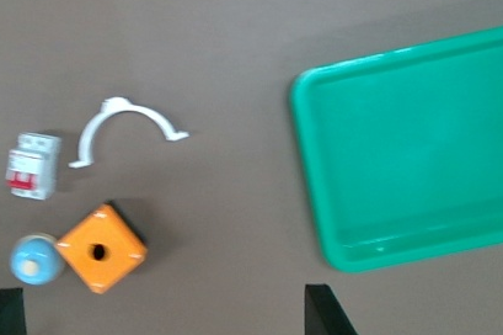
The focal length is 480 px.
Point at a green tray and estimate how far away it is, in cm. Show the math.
Pixel: (440, 147)
Opposite edges: (420, 45), (463, 250)
Apparent size = √((463 − 420)² + (250 − 45)²) = 209 px
Real size ≈ 26.2 cm
Depth = focal length × real size / apparent size = 480 × 26.2 / 209 = 60.2 cm
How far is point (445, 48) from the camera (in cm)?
57.8
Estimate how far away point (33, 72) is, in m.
0.618
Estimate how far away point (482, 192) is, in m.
0.611
